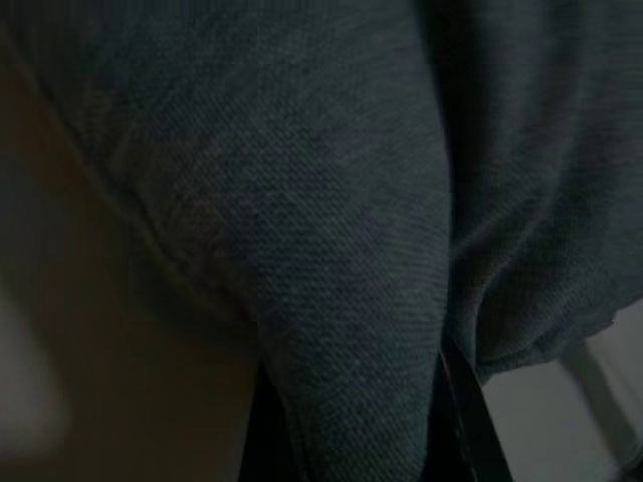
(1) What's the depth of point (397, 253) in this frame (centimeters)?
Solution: ~5.7 centimeters
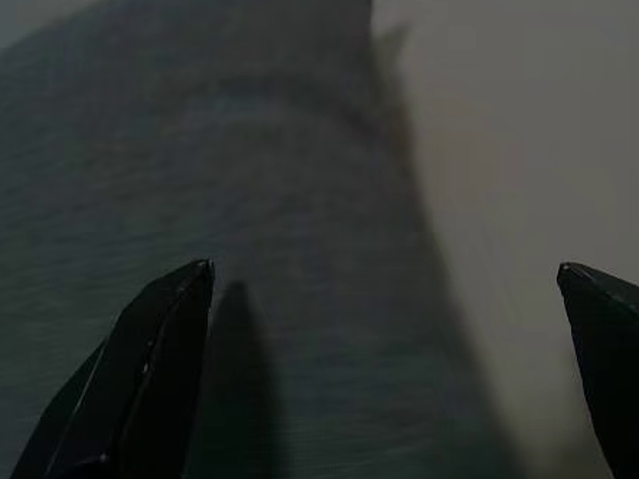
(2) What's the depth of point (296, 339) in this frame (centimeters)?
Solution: ~11.6 centimeters
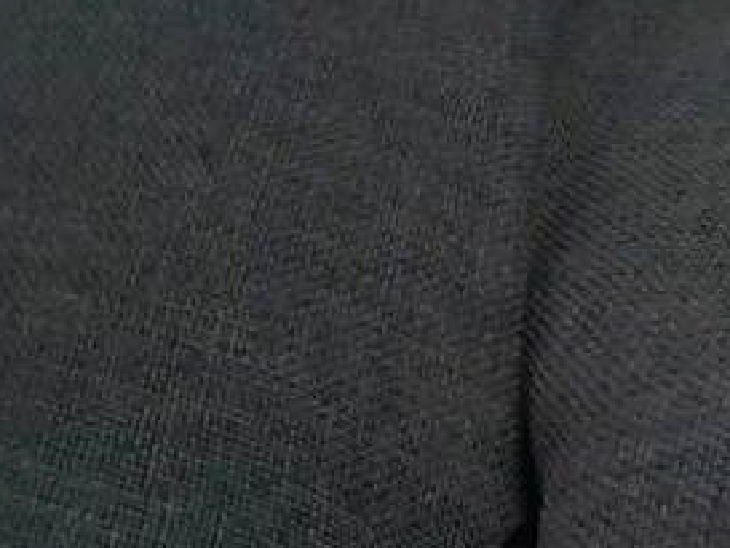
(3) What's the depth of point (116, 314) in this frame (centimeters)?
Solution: ~10.6 centimeters
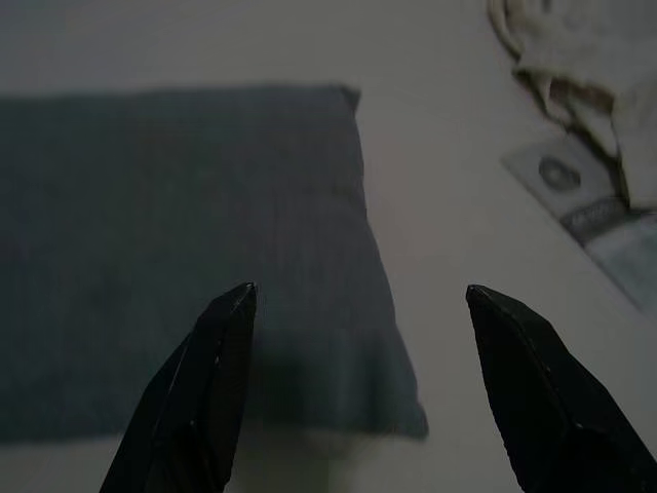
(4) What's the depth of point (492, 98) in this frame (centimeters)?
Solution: ~49.7 centimeters
